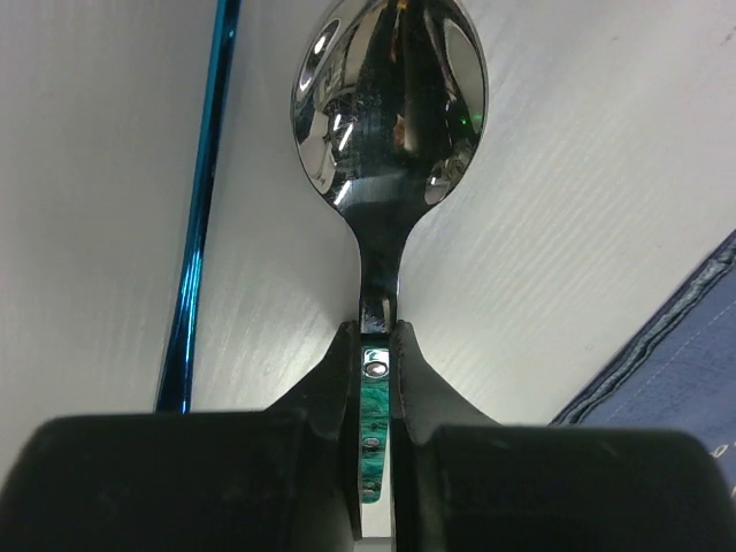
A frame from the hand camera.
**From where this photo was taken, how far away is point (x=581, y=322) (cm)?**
16.9 centimeters.

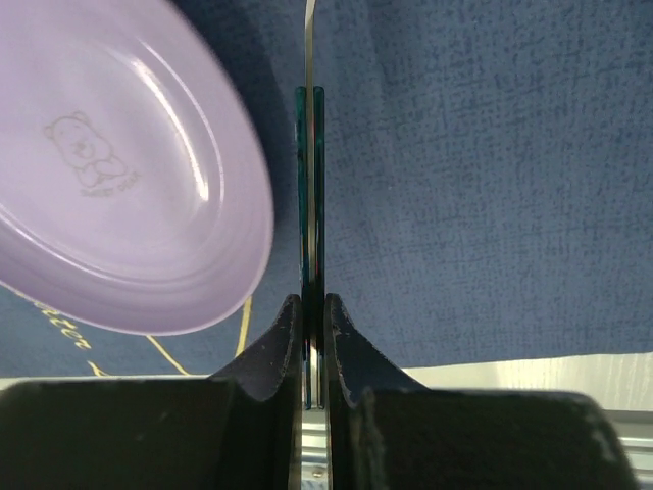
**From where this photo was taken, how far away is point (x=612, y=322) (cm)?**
19.0 centimeters.

